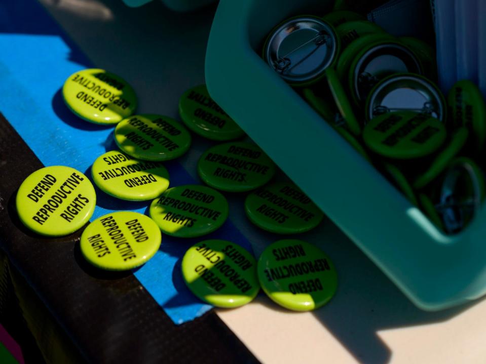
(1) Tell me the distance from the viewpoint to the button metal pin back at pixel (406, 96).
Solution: roughly 44.8 centimetres
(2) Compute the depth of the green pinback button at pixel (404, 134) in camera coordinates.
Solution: roughly 42.1 centimetres
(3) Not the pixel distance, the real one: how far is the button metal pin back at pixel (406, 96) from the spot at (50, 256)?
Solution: roughly 18.8 centimetres
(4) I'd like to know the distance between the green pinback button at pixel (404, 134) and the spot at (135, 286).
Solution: roughly 14.4 centimetres
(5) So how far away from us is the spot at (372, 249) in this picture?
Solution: roughly 40.7 centimetres
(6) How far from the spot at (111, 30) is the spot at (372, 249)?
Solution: roughly 25.1 centimetres
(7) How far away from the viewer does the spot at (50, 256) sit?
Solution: roughly 44.5 centimetres
